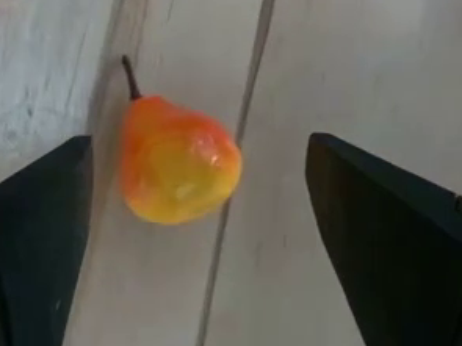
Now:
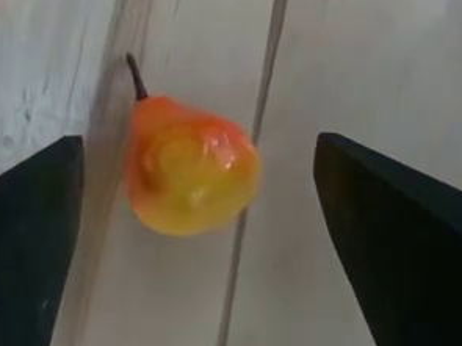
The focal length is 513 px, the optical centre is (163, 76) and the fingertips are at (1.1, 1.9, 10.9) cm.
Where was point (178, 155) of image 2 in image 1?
[167, 153]
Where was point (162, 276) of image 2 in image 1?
[150, 260]
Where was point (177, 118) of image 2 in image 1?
[168, 118]
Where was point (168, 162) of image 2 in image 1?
[158, 159]
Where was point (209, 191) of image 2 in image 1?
[194, 186]
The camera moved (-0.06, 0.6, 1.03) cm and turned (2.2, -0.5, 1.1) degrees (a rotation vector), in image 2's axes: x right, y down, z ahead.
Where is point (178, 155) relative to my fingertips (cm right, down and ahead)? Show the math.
Same point in image 1: (167, 153)
Lens distortion: small
With the camera's turn undone = (167, 153) rotated by (-2.2, 0.5, -1.1) degrees = (173, 173)
Parallax in y = 173 - 155 = 18 px
Pixels from centre = 173 - 76 = 97 px
Depth = (focal length * move down - pixels from centre * move ahead) / parallax = (513 * 0.6 - 97 * 1.03) / 18 = (307.8 - 99.91) / 18 = 207.89 / 18 = 11.5 cm
Right of the camera = (x - centre x) * depth / focal length = (178 - 163) * 11.5 / 513 = 0.3 cm
Down from the camera = (y - centre y) * depth / focal length = (155 - 76) * 11.5 / 513 = 1.8 cm
Offset = (right, down, depth) - fingertips = (0.3, 1.8, 11.5) - (1.1, 1.9, 10.9) = (-0.8, -0.1, 0.6) cm
Would the fingertips close on that exact spot? maybe
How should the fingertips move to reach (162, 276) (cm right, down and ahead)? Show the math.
Same point in image 1: (150, 260)
Lens distortion: small
With the camera's turn undone = (150, 260) rotated by (-2.2, 0.5, -1.1) degrees = (158, 283)
Parallax in y = 283 - 276 = 7 px, too small to triangulate
Estimated depth ≈ 13.1 cm
Right of the camera = (x - centre x) * depth / focal length = (162 - 163) * 13.1 / 513 = 0.0 cm
Down from the camera = (y - centre y) * depth / focal length = (276 - 76) * 13.1 / 513 = 5.1 cm
Offset = (right, down, depth) - fingertips = (0.0, 5.1, 13.1) - (1.1, 1.9, 10.9) = (-1.1, 3.2, 2.2) cm
Would the fingertips close on that exact spot? no
